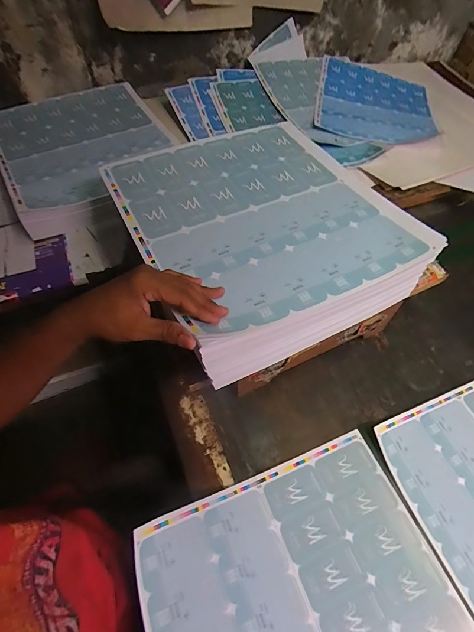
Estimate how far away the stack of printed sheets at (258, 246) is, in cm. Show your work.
Edges: (198, 356), (443, 235)
True size: about 43.8 cm
Size in the image = sqrt((443 - 198)^2 + (356 - 235)^2) = 273 px
Focal length: about 340 px
Depth = focal length * true size / size in the image = 340 * 43.8 / 273 = 54.5 cm
